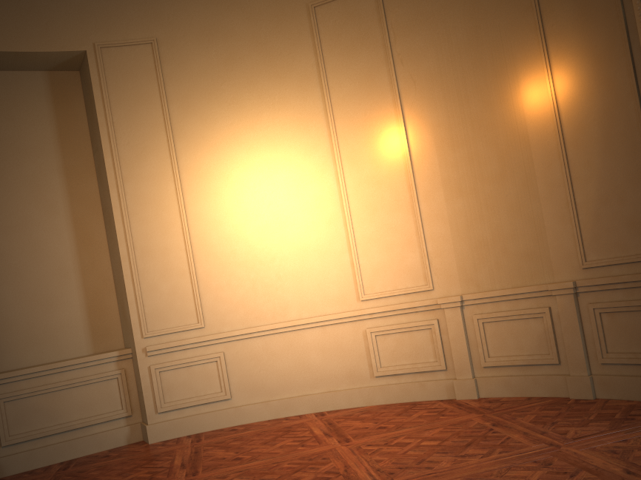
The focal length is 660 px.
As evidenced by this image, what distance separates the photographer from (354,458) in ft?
14.2

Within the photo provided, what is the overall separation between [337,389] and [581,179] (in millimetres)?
2864

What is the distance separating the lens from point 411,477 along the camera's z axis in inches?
147

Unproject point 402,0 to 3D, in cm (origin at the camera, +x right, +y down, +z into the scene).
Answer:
(72, -209, 581)

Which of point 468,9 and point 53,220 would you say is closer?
point 468,9

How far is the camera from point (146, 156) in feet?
20.6

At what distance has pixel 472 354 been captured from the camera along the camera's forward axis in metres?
5.57

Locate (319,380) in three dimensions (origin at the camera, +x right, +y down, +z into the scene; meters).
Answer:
(-0.01, 1.33, 6.14)

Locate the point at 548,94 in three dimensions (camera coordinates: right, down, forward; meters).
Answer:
(1.71, -1.09, 4.94)

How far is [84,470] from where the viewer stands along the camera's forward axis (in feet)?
17.6

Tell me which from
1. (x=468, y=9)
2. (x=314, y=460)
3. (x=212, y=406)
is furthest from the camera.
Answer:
(x=212, y=406)

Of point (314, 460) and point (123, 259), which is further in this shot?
point (123, 259)

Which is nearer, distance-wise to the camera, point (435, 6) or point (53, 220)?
point (435, 6)

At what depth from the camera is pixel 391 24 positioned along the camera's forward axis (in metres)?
5.88

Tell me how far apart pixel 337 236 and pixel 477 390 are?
6.10 feet

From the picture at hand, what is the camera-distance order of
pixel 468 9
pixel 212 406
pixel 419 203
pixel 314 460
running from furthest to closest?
pixel 212 406
pixel 419 203
pixel 468 9
pixel 314 460

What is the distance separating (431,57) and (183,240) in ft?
9.23

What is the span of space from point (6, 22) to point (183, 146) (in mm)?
1880

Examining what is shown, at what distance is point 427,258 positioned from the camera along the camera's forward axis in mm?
5746

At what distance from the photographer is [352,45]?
239 inches

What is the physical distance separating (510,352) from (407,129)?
6.93 feet

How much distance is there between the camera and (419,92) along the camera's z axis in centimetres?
575

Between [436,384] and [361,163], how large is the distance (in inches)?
82.8
